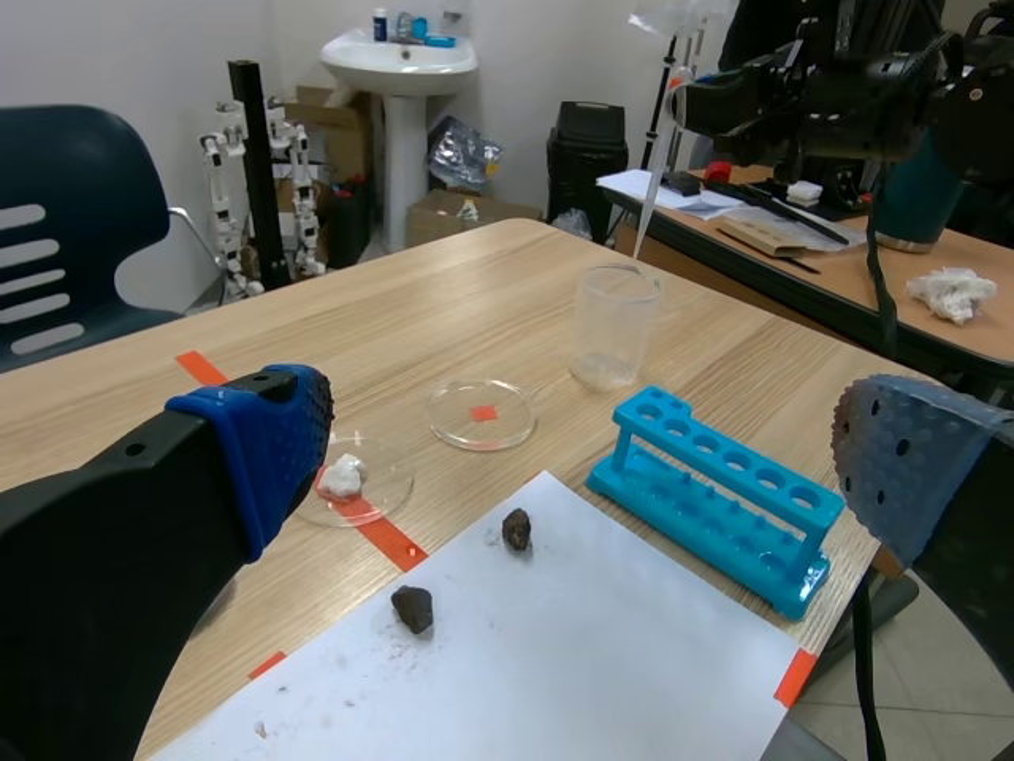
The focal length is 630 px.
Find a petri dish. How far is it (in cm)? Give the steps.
Location: (480, 416)
Edges: (428, 415), (534, 415)
Apparent size = 534 - 428 = 106 px
Actual size ≈ 9.0 cm
Depth = focal length × actual size / apparent size = 630 × 9.0 / 106 = 53.5 cm
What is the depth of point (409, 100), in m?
2.208
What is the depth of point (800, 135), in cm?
37.1
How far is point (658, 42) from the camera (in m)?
2.388
